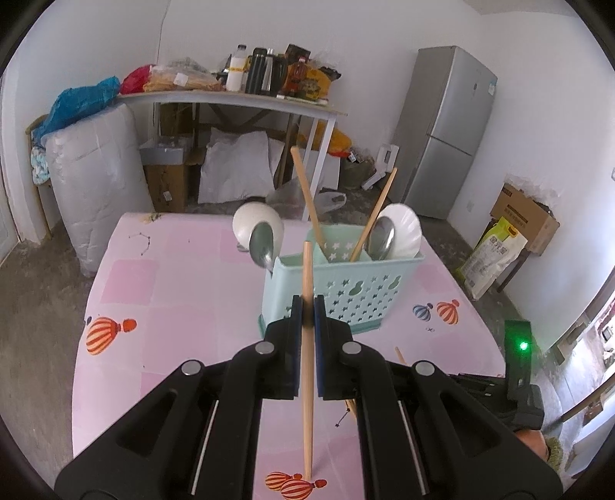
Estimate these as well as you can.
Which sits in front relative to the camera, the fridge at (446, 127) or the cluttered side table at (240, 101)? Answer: Going with the cluttered side table.
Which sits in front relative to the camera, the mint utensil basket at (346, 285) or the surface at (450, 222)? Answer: Going with the mint utensil basket at (346, 285).
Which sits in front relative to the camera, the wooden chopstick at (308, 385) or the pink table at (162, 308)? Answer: Going with the wooden chopstick.
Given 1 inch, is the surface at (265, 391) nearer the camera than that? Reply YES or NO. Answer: NO
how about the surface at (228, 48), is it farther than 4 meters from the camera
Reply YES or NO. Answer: NO
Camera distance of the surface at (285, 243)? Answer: Approximately 18.4 inches.
